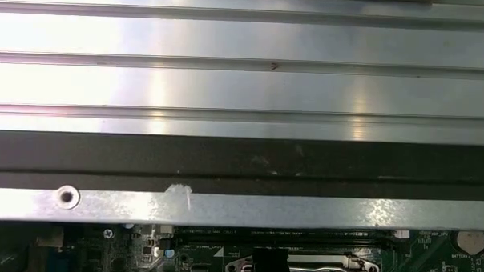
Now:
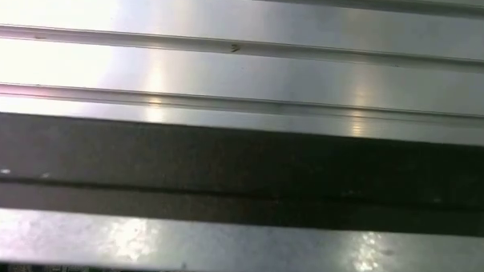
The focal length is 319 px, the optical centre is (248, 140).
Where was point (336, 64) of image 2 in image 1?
[364, 78]
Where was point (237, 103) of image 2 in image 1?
[278, 116]
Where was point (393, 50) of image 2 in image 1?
[414, 63]
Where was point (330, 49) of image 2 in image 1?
[358, 64]
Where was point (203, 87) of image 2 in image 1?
[248, 103]
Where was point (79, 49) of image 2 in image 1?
[137, 73]
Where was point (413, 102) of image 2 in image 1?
[432, 109]
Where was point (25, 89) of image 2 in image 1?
[90, 110]
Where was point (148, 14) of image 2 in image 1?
[196, 39]
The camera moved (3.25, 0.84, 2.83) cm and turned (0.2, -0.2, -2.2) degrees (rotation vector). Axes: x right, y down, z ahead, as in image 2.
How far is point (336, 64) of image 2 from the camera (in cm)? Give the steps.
In image 1: (364, 78)
Lens distortion: small
With the camera's turn undone = (364, 78) rotated by (-0.2, 0.2, 2.2) degrees = (367, 84)
Disparity in x = 367 − 336 = 31 px
Pixels from centre = 367 − 248 = 119 px
Depth = (focal length × move right − pixels from centre × move ahead) ÷ disparity = (319 × 3.25 − 119 × 2.83) ÷ 31 = (1036.75 − 336.77) ÷ 31 = 699.98 ÷ 31 = 22.6 cm
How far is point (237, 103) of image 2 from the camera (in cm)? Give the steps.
In image 1: (278, 116)
Lens distortion: small
With the camera's turn undone = (278, 116) rotated by (-0.2, 0.2, 2.2) degrees = (280, 118)
Disparity in x = 280 − 237 = 43 px
Pixels from centre = 280 − 248 = 32 px
Depth = (focal length × move right − pixels from centre × move ahead) ÷ disparity = (319 × 3.25 − 32 × 2.83) ÷ 43 = (1036.75 − 90.56) ÷ 43 = 946.19 ÷ 43 = 22.0 cm
